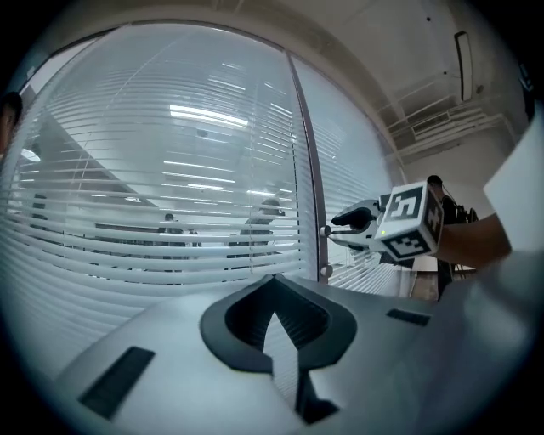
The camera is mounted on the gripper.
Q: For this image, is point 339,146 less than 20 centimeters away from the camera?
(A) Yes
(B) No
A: (B)
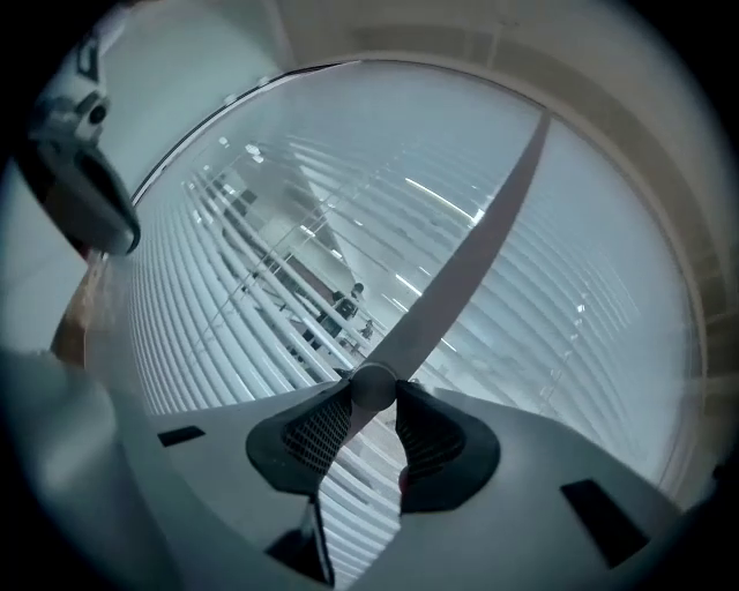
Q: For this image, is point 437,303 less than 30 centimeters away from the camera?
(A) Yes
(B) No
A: (A)
